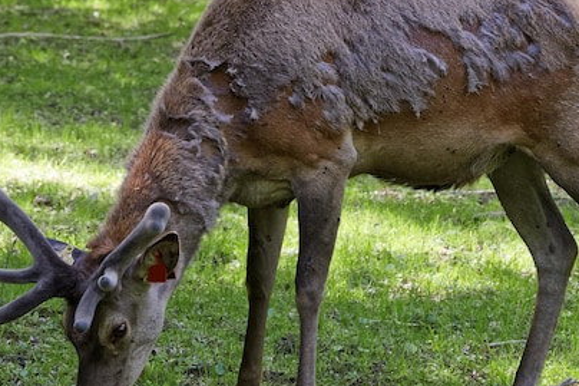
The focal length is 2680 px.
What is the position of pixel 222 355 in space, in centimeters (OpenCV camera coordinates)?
(-35, 85, 1409)

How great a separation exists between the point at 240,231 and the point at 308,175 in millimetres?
6159

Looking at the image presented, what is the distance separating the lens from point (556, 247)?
13369 millimetres

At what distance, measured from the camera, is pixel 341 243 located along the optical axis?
686 inches

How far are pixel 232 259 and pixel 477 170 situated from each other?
14.4 feet

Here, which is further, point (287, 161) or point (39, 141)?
point (39, 141)

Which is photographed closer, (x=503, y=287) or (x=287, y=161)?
(x=287, y=161)

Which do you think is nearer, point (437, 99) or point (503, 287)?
point (437, 99)

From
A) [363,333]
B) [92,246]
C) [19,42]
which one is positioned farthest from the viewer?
[19,42]

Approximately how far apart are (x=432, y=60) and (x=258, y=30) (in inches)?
34.5

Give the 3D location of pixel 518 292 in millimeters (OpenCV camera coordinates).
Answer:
(1364, 590, 16014)

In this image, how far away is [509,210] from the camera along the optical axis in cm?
1360

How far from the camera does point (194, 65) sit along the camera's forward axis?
39.4 feet

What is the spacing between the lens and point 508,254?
17.2 m

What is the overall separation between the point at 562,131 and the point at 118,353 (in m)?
2.49

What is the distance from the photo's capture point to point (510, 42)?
41.0 ft

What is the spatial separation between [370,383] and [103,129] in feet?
30.1

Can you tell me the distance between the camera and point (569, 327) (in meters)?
14.8

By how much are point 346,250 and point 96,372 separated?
6026 millimetres

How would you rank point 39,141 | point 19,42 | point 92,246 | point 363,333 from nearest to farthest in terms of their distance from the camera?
point 92,246, point 363,333, point 39,141, point 19,42

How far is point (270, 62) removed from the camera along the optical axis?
11812 millimetres

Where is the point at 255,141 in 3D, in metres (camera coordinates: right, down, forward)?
(-0.15, -0.23, 11.75)

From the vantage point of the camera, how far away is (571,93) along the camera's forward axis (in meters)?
12.5
